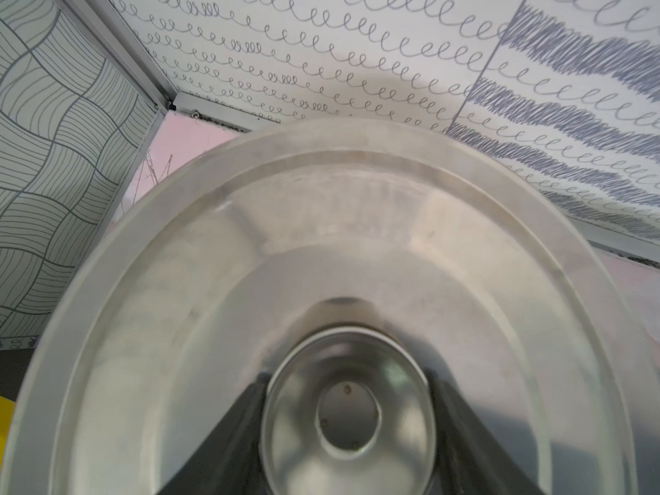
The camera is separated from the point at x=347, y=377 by 9.7 cm.
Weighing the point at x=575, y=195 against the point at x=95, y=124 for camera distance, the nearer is the point at x=575, y=195.
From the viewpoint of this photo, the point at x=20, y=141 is 30.1 cm away.
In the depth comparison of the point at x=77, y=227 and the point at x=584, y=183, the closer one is the point at x=584, y=183.
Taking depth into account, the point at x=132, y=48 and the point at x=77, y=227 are 22.1 cm apart.
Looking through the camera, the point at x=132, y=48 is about 34.5 cm away.
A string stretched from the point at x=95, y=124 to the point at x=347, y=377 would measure 43.6 cm.
